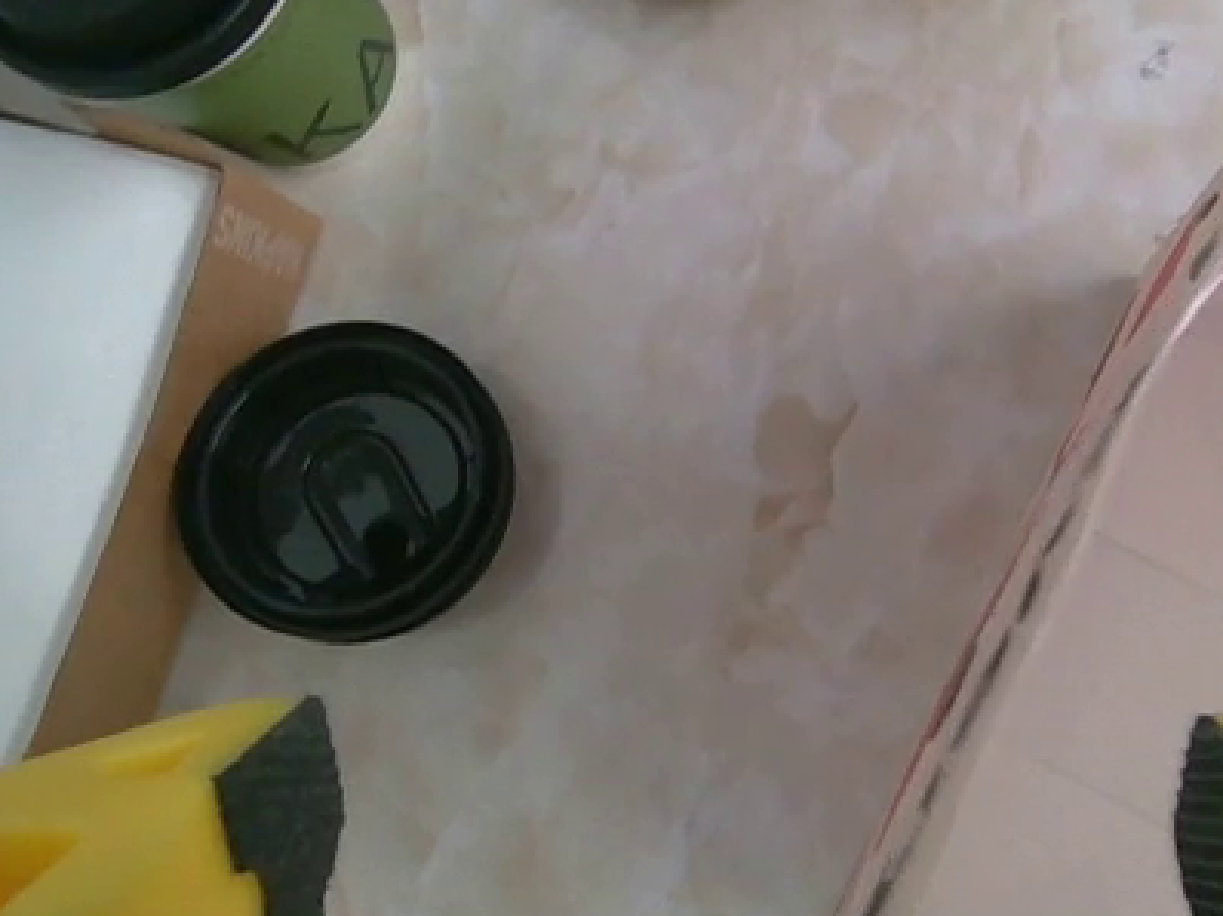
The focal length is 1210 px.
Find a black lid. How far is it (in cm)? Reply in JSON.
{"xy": [345, 468], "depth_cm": 34.8}
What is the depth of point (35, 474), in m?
0.340
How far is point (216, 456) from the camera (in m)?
0.333
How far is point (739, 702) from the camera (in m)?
0.344
